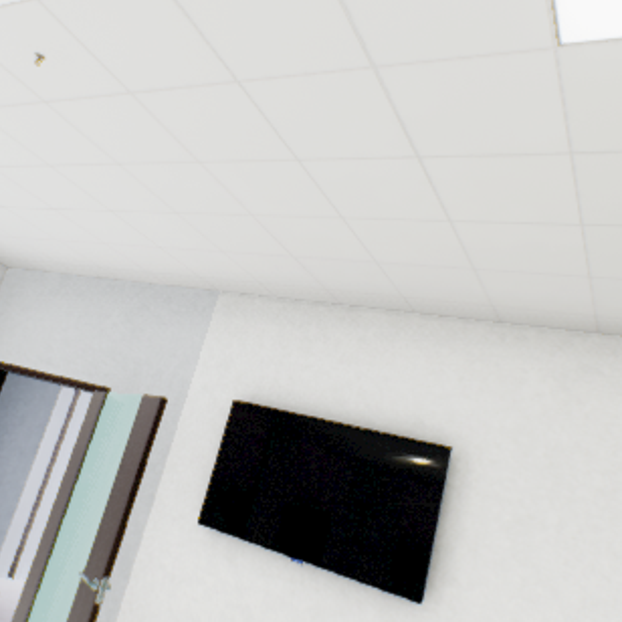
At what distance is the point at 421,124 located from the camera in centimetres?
218

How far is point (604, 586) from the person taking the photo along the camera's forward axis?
10.7ft

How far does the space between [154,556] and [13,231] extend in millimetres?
2560

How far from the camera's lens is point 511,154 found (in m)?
2.23

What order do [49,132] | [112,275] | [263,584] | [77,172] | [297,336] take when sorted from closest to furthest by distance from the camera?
[49,132] < [77,172] < [263,584] < [297,336] < [112,275]

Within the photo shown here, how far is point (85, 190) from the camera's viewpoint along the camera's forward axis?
3501 mm

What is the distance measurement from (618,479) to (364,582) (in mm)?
1387

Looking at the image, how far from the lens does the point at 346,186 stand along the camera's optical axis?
2.73 metres

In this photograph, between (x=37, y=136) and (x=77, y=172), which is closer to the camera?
(x=37, y=136)

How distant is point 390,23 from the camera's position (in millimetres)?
1759

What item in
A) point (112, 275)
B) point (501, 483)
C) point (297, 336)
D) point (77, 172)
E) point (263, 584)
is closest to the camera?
point (77, 172)

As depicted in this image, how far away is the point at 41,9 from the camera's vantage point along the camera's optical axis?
2028 mm

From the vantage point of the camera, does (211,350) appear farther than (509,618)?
Yes

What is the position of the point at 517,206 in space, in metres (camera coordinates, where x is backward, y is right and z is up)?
(-2.56, 0.78, 0.41)

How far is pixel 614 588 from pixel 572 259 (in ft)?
5.17

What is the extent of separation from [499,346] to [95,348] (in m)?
3.07

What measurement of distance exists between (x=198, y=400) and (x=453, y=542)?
1.89 meters

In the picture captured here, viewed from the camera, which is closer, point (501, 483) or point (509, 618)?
point (509, 618)

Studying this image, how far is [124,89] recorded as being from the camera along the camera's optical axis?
2.39 metres

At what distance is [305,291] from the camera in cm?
425

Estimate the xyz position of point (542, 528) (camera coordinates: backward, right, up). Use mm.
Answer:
(-3432, 1134, -1075)

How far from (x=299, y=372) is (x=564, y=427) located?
158cm

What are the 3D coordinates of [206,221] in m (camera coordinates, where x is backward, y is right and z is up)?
(-3.49, -0.58, 0.50)
